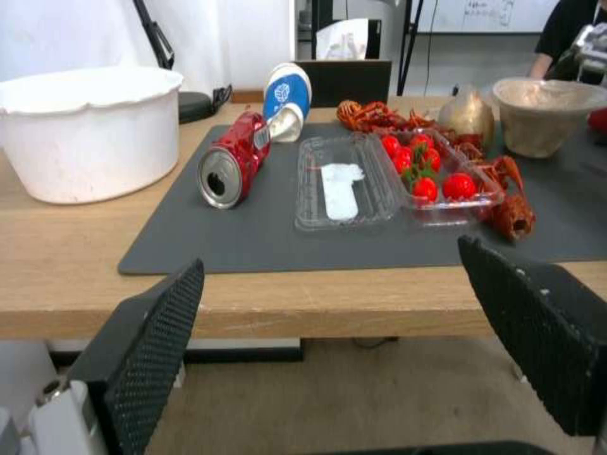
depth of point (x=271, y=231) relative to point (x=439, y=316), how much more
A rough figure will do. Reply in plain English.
Depth difference is 0.08 m.
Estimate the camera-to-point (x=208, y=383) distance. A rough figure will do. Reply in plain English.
Roughly 1.12 m from the viewpoint.
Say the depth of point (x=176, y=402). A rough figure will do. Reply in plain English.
It's about 1.06 m away.
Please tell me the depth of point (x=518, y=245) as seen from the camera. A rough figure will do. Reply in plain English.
About 0.30 m from the camera.
